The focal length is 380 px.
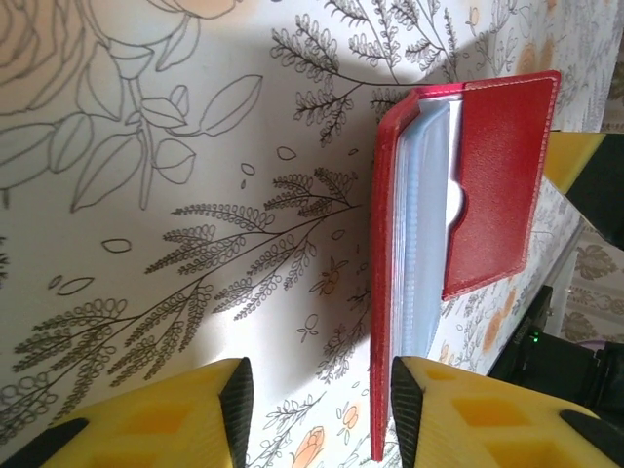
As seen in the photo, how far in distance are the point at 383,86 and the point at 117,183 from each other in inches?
3.58

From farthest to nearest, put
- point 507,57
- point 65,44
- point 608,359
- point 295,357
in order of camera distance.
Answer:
point 608,359
point 507,57
point 295,357
point 65,44

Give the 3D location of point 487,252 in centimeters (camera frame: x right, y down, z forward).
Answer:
(8.5, 0.9, 18.7)

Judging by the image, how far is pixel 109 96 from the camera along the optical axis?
68mm

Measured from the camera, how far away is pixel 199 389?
0.074 m

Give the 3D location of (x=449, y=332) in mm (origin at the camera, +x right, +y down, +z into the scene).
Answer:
(85, 62, 240)

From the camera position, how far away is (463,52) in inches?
6.42

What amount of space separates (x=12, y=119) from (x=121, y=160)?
17 millimetres

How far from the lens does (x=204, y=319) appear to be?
95 mm

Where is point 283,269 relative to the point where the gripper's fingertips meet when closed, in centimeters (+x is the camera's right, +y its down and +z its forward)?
(-1.1, -2.4, 1.8)

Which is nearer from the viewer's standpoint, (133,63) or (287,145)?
(133,63)

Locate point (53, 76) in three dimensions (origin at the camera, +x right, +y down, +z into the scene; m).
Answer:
(-0.042, -0.026, 0.061)

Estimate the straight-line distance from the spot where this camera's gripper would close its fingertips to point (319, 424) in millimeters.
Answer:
69

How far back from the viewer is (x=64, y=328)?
2.81 inches

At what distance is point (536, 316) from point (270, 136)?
1.425ft

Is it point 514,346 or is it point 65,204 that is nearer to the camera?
point 65,204

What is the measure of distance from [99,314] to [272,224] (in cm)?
4.7

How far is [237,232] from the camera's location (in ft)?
0.316

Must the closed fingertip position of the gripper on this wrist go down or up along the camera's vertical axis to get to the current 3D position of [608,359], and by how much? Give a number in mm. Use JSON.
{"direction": "down", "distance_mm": 85}

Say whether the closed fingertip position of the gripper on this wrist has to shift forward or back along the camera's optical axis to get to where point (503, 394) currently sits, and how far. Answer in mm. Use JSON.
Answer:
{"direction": "back", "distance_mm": 25}

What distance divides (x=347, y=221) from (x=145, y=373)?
7.6cm

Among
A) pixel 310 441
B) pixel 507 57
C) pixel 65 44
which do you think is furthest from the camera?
pixel 507 57

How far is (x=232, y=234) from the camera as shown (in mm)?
95

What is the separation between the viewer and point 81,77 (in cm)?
6.4

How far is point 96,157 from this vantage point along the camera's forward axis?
68 mm

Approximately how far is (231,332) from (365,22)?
0.098 m

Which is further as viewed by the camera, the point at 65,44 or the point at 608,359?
the point at 608,359
